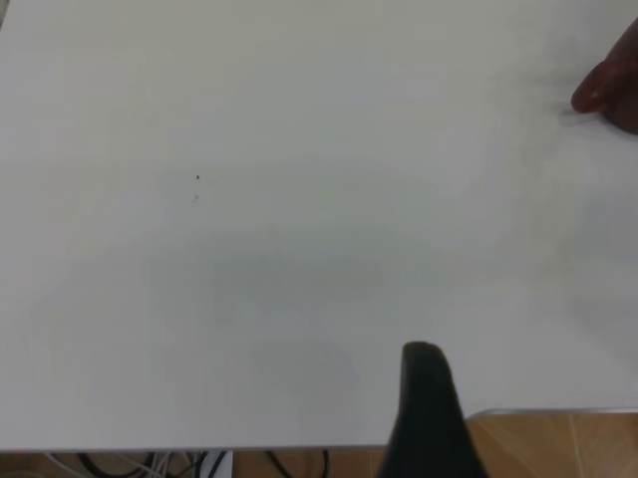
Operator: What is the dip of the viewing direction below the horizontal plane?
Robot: 63 degrees
